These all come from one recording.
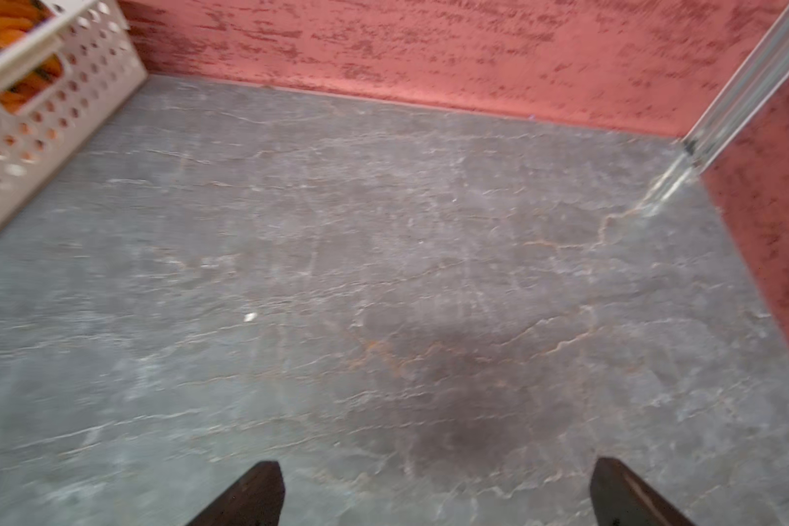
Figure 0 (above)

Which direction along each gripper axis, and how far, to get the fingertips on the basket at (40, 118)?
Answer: left 32.9 cm / up 8.6 cm / forward 24.3 cm
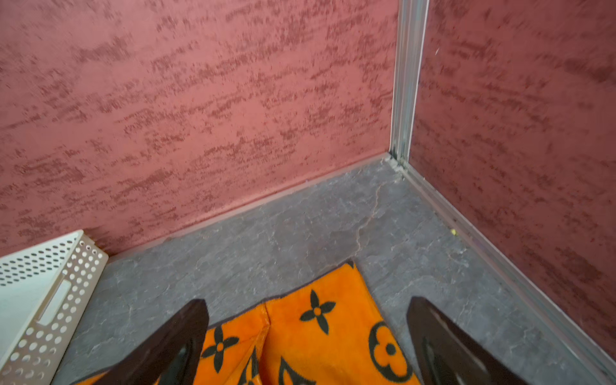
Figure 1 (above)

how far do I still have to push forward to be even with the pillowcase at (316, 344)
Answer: 11.4 cm
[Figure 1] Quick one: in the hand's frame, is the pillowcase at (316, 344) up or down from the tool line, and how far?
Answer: down 21.9 cm
